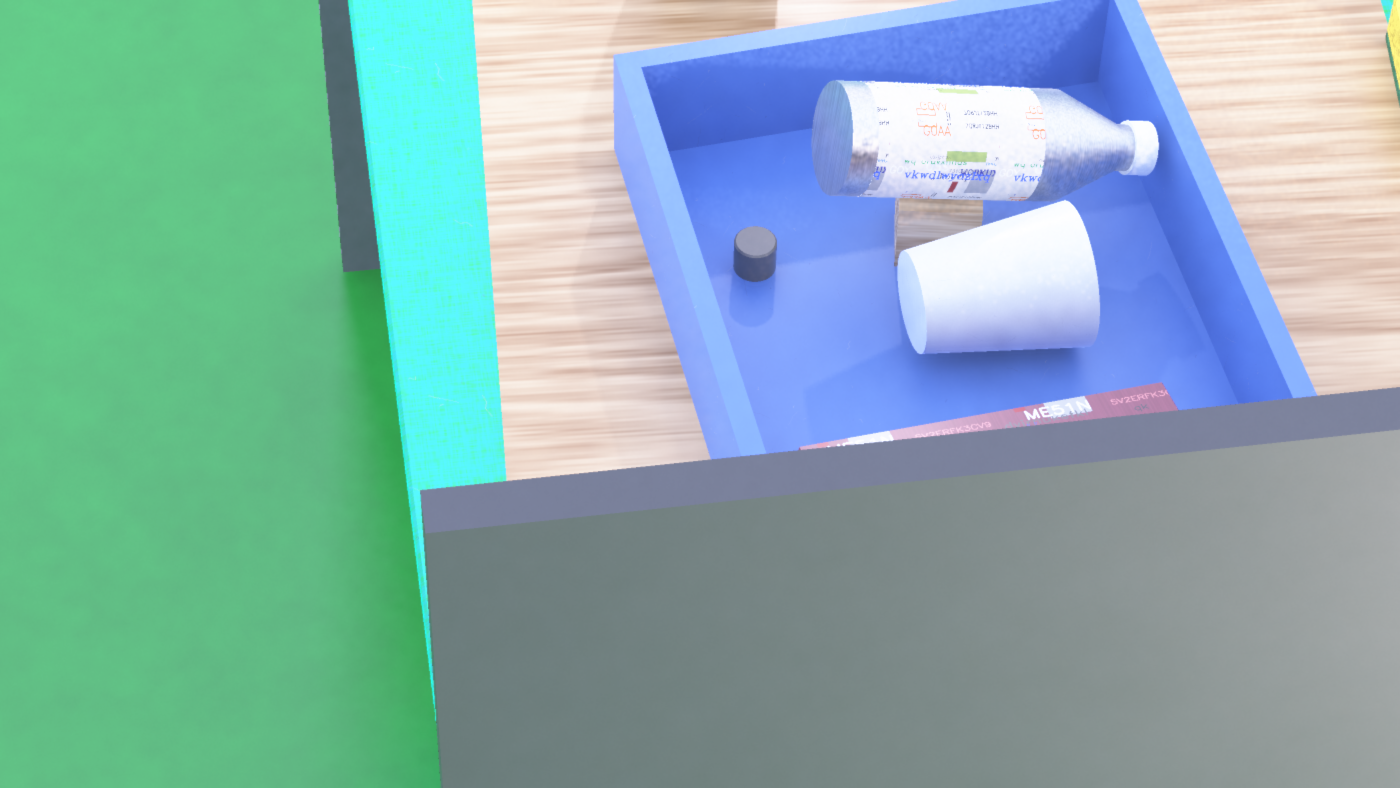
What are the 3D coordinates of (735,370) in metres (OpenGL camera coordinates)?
(0.018, 0.012, -1.844)

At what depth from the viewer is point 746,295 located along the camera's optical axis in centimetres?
197.3

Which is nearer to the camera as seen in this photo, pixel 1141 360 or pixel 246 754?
pixel 1141 360

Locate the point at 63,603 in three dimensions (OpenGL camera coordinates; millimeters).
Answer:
(-497, -164, -2783)

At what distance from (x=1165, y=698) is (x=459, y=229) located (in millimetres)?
690

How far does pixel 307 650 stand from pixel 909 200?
3.126 feet

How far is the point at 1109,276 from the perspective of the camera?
1.99m

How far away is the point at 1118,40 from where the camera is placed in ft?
6.66

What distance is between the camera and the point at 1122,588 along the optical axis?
4.499 ft

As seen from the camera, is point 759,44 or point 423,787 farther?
point 423,787

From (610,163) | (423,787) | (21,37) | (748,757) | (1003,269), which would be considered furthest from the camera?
(21,37)

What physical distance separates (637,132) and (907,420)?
21.8 centimetres

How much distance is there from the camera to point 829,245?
6.555ft

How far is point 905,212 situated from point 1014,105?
85 mm

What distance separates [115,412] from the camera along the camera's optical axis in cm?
290.6

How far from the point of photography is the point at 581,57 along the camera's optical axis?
6.868 ft

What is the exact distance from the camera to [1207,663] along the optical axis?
1420 millimetres

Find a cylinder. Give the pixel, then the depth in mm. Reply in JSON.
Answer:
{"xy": [755, 253], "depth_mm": 1964}
